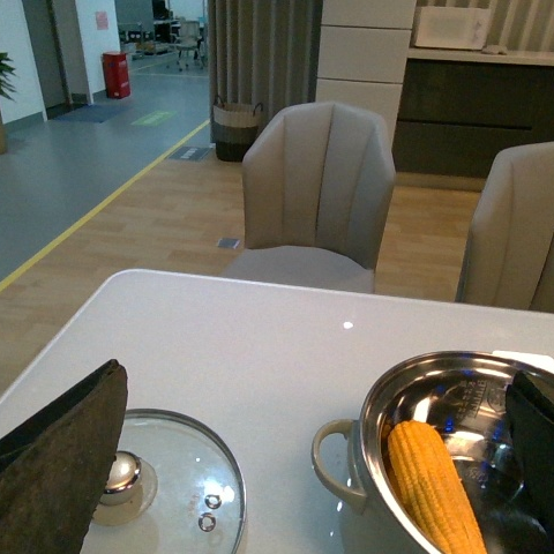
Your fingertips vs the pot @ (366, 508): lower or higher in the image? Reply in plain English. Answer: In the image, the fingertips appear higher than the pot @ (366, 508).
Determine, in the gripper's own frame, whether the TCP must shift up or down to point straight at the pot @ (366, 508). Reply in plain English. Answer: In the gripper's frame, the vertical direction toward the pot @ (366, 508) is down.
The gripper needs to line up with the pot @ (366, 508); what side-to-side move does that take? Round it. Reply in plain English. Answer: The lateral offset of the pot @ (366, 508) from the gripper fingertips is 6 centimeters right.
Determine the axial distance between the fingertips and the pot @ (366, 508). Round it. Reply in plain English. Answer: Counting only the direction the gripper points, the pot @ (366, 508) is ahead of the jaw tips by 13 centimeters.
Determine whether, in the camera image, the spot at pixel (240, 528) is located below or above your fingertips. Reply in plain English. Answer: In the camera image, the spot at pixel (240, 528) is below the fingertips.
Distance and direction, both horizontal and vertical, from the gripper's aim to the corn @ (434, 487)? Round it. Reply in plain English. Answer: The in-plane displacement between the gripper axis and the corn @ (434, 487) amounts to 12 centimeters right and 25 centimeters down.
